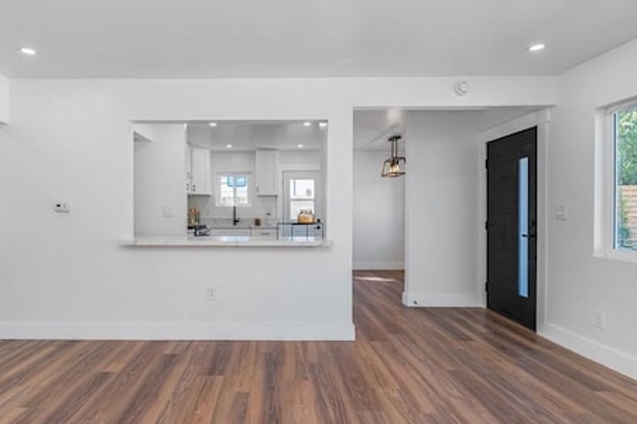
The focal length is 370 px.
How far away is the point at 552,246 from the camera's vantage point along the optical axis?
382 centimetres

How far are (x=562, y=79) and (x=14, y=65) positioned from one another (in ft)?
16.0

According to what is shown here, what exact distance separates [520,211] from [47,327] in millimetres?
4955

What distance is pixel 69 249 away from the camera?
3.28 meters

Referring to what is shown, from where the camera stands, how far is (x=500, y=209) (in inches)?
182

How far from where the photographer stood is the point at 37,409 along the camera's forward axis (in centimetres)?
209

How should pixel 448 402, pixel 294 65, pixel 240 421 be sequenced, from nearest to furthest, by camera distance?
pixel 240 421 → pixel 448 402 → pixel 294 65

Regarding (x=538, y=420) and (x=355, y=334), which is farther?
(x=355, y=334)

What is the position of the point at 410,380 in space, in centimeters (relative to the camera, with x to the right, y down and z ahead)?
(63, 121, 277)

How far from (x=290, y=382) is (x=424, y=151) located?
3461 mm

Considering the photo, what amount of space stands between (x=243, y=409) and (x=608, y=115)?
3642mm

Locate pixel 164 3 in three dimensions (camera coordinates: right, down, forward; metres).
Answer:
(-0.92, -1.24, 2.11)

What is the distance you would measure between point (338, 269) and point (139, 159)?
326 cm

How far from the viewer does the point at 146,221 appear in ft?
16.2

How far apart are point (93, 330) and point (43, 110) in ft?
7.04

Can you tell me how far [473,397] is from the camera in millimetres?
2570

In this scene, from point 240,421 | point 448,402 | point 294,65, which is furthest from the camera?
point 294,65

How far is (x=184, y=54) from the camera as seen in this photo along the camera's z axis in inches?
112

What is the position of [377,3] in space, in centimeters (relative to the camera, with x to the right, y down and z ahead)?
(33, -123, 227)

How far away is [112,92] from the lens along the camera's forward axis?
3.33 metres

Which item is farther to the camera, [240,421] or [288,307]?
[288,307]

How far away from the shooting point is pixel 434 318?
4399 millimetres
